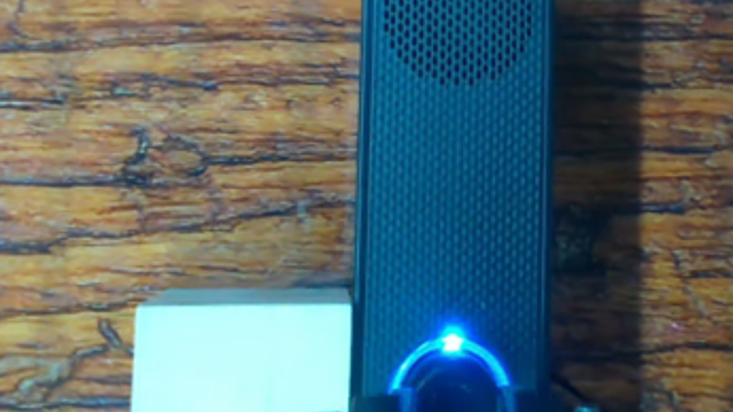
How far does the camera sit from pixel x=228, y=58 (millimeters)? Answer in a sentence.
That's 338mm.
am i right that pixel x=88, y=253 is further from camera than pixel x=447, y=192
Yes
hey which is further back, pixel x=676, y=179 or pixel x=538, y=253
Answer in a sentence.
I'd go with pixel x=676, y=179.
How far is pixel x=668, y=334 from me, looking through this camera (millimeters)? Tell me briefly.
Somewhere near 348mm.
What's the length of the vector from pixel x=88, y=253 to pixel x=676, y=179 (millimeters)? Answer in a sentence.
My estimate is 209mm.
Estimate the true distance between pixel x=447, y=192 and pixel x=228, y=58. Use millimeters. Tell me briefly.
Close to 101mm.
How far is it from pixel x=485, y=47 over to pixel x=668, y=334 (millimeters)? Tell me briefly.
Somewhere around 137mm.
